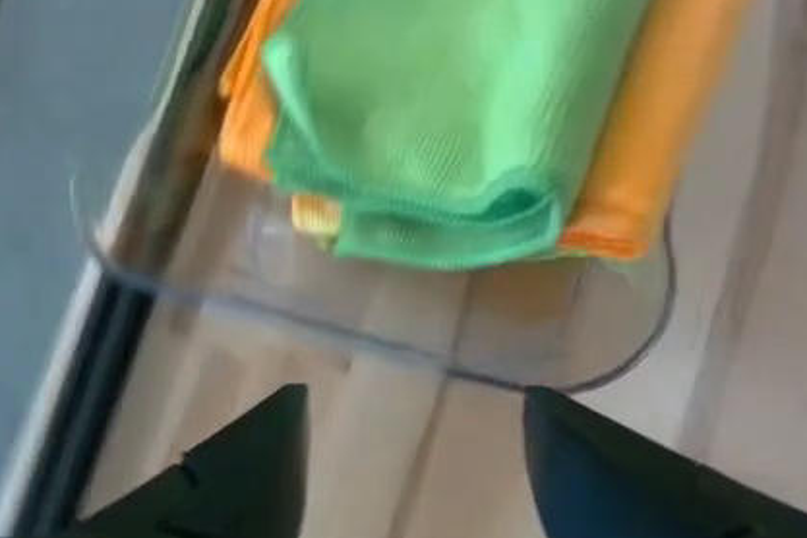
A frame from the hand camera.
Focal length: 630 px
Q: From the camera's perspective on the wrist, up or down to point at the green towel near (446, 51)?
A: Shift up.
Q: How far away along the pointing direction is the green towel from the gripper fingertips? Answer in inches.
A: 5.3 inches in the pointing direction.
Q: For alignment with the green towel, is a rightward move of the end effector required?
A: Yes.
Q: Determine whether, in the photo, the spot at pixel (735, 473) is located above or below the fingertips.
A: The spot at pixel (735, 473) appears below the fingertips in the photo.
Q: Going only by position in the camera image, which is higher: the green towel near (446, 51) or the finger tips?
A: In the camera image, the green towel near (446, 51) appears higher than the finger tips.
